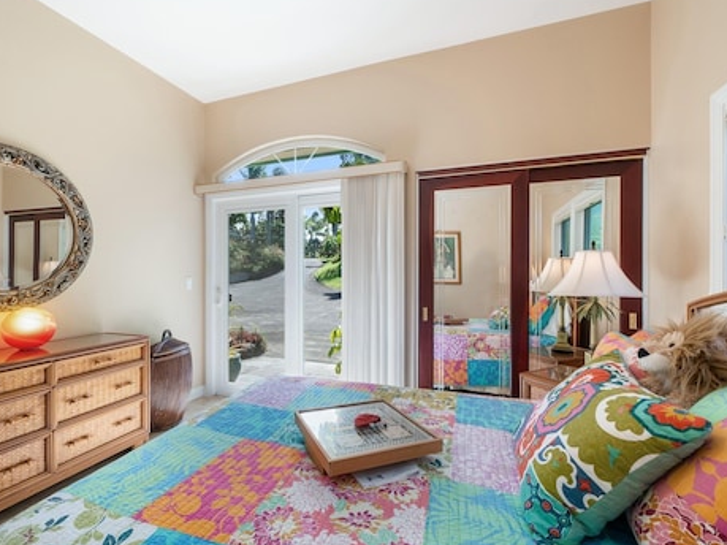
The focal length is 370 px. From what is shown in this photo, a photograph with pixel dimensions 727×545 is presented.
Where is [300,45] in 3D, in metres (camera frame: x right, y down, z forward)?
(-0.50, -1.74, 2.71)

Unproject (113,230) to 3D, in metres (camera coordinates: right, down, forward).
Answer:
(-1.96, -0.33, 2.67)

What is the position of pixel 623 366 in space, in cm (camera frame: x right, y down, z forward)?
(83, 30, 129)

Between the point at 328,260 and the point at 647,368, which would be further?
the point at 328,260

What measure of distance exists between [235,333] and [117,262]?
53.1 inches

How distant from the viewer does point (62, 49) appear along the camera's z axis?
2284 mm

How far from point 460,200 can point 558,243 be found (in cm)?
73

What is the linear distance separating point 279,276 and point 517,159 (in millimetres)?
2252

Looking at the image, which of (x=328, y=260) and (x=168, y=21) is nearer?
(x=168, y=21)

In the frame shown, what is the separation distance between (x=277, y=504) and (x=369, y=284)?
209 cm

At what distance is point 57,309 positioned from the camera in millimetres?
2294

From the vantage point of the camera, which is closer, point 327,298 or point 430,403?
point 430,403

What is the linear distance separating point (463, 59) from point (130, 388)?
11.1 feet

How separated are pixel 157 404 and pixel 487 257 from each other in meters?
2.74

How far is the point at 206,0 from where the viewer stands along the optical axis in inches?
87.1

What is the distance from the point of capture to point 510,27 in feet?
8.64

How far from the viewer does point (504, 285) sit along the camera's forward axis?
2778 millimetres

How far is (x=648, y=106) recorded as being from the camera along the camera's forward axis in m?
2.45

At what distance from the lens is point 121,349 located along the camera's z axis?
2303mm

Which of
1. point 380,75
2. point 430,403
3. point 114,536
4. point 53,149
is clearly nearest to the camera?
point 114,536

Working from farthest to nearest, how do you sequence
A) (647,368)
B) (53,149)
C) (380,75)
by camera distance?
(380,75)
(53,149)
(647,368)

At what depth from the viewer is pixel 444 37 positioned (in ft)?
8.88

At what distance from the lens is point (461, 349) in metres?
2.87
